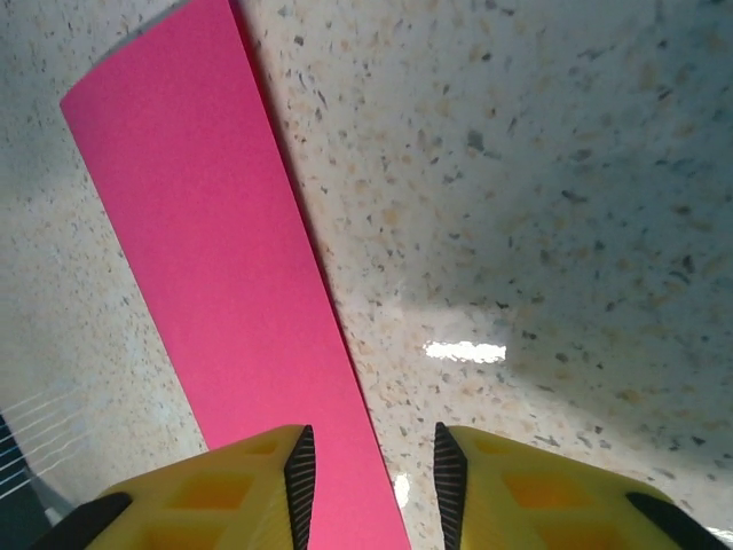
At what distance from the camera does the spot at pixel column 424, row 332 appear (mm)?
112 mm.
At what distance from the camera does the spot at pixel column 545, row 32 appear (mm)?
73 mm.
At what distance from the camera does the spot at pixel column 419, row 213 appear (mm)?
100 mm.
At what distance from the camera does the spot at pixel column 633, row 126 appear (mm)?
71 mm.
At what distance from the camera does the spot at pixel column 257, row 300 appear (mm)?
143 mm.
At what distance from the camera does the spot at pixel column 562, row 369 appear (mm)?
93 mm.
